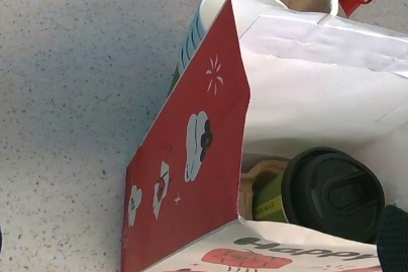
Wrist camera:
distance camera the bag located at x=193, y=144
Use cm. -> 21.1
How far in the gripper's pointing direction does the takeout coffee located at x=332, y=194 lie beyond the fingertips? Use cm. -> 17.0
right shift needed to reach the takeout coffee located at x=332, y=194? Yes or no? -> Yes.
